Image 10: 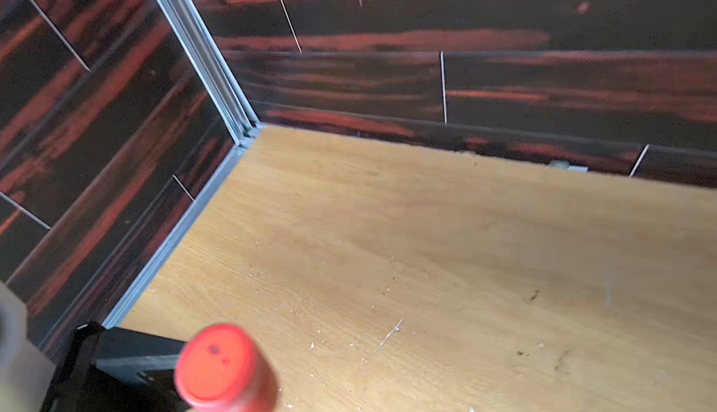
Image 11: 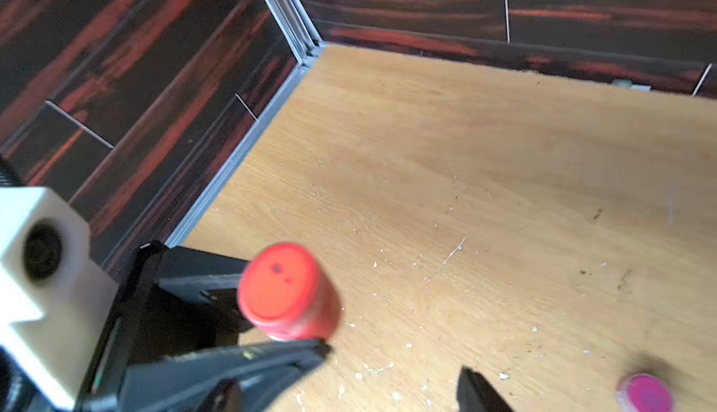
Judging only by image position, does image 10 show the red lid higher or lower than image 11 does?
Lower.
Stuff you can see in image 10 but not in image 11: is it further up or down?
Up.
